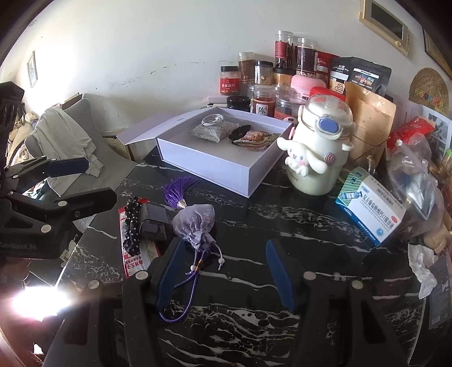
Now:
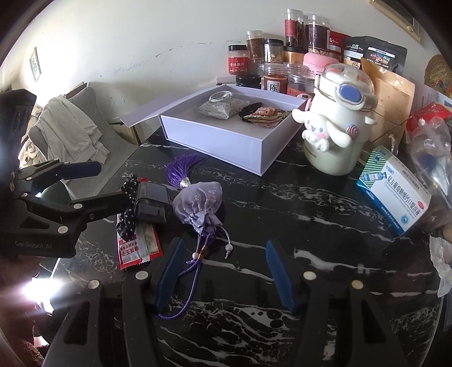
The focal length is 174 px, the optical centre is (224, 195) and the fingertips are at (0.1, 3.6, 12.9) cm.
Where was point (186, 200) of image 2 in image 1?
[185, 221]
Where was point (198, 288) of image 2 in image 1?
[196, 294]
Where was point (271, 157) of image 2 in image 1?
[257, 179]
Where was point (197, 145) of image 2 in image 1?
[190, 168]
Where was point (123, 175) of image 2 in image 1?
[123, 194]
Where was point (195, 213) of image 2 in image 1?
[193, 232]
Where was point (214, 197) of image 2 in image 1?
[208, 219]
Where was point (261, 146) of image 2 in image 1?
[248, 172]
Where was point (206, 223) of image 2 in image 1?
[202, 241]
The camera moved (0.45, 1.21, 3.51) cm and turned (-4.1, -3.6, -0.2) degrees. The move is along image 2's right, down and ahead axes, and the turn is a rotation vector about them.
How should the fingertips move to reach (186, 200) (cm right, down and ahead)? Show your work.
In image 1: (185, 221)
Lens distortion: too large to triangulate
Depth: about 18.7 cm
Right of the camera = (x - centre x) * depth / focal length = (186 - 224) * 18.7 / 174 = -4.1 cm
Down from the camera = (y - centre y) * depth / focal length = (200 - 195) * 18.7 / 174 = 0.5 cm
From the fingertips = (right, down, depth) - fingertips = (-4.1, 0.5, 18.7) - (0.1, 3.6, 12.9) = (-4.2, -3.1, 5.8) cm
Between the fingers? no
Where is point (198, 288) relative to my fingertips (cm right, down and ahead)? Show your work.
In image 1: (196, 294)
Lens distortion: too large to triangulate
Depth: about 15.7 cm
Right of the camera: about -2.6 cm
Down from the camera: about 9.4 cm
From the fingertips = (right, down, depth) - fingertips = (-2.6, 9.4, 15.7) - (0.1, 3.6, 12.9) = (-2.7, 5.8, 2.8) cm
Between the fingers? no
